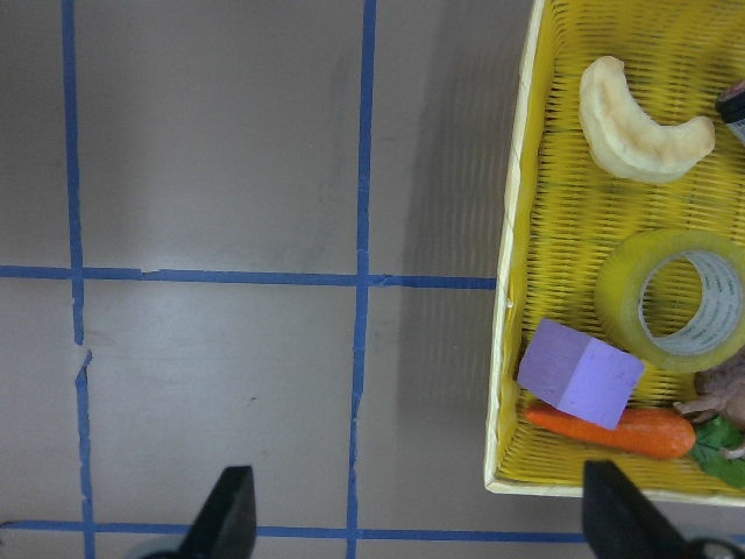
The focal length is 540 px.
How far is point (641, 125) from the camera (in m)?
0.41
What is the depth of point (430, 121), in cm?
45.5
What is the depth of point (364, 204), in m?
0.47
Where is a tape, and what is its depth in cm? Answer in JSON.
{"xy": [712, 337], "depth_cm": 44.1}
